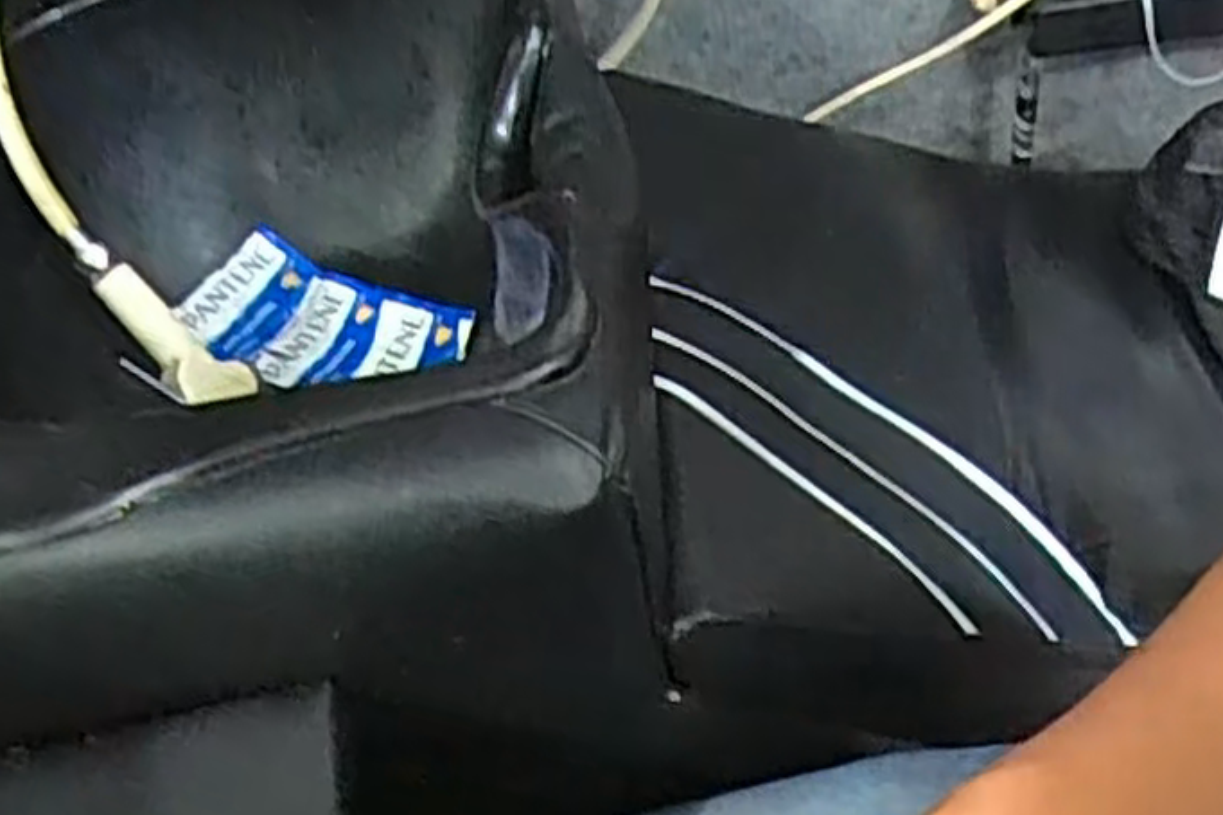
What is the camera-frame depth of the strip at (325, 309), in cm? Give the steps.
Edge pixels: (219, 266), (462, 361)
Actual size parallel to the image plane ~ 16.7 cm
Size in pixels = sqrt((462 - 219)**2 + (361 - 266)**2) = 261 px
Focal length ~ 1290 px
Distance = focal length * actual size / size in pixels = 1290 * 16.7 / 261 = 82.5 cm
